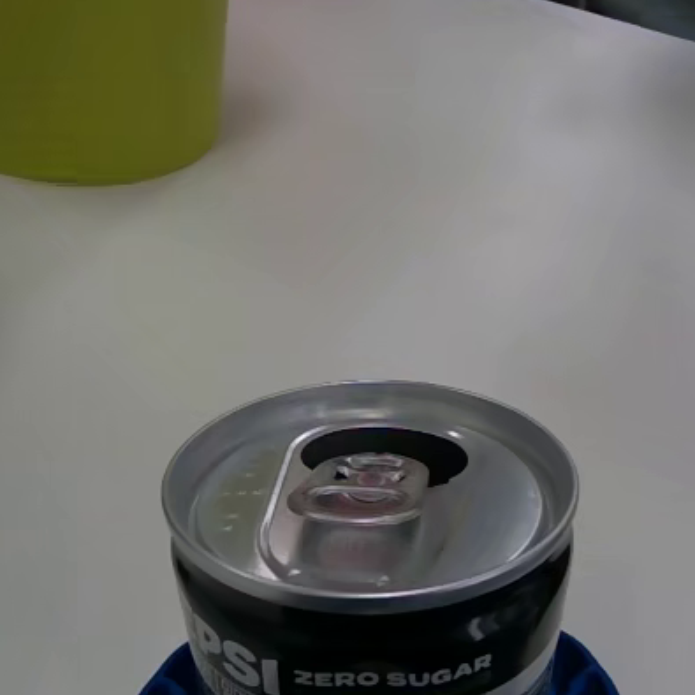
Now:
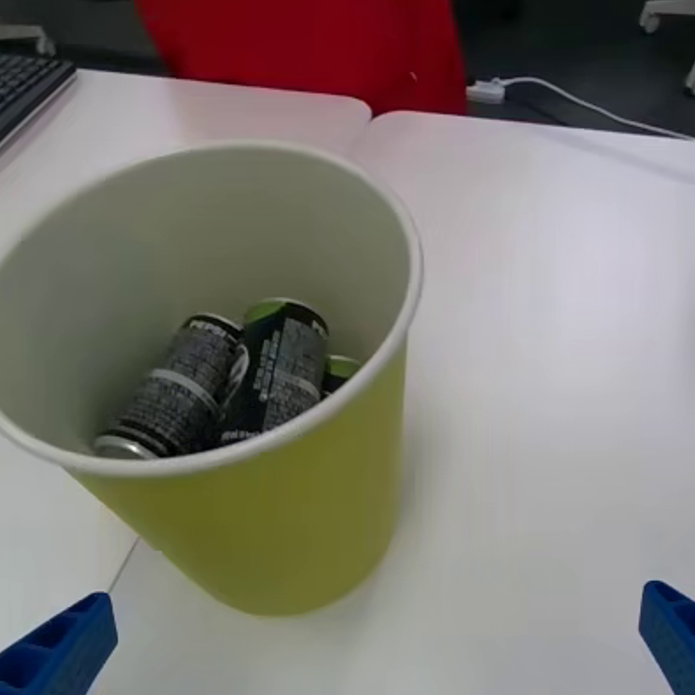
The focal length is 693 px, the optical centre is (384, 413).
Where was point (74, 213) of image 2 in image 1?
out of view
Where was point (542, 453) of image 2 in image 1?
[389, 137]
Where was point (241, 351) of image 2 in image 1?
out of view
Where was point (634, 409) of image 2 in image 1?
[491, 132]
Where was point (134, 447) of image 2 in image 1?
out of view
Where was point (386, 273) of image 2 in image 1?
out of view
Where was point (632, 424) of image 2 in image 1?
[487, 140]
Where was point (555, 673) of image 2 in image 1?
[353, 274]
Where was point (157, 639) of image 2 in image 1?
out of view
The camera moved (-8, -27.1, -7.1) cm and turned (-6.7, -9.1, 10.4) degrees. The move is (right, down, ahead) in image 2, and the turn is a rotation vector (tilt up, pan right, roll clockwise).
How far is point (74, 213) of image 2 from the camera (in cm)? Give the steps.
In image 1: out of view, so can't triangulate
Depth ~ 36.0 cm
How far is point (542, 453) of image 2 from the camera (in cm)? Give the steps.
In image 1: (389, 137)
Lens distortion: small
Corrected for the turn = (389, 137) rotated by (6.7, 9.1, -10.4) degrees = (442, 29)
Parallax in y = 29 - 453 = -424 px
Pixels from centre = 29 - 413 = -384 px
Depth = (focal length * move down - pixels from centre * move ahead) / parallax = (693 * (-27.1) - (-384) * (-7.1)) / (-424) = (-18780.3 - 2726.4) / (-424) = -21506.7 / (-424) = 50.7 cm
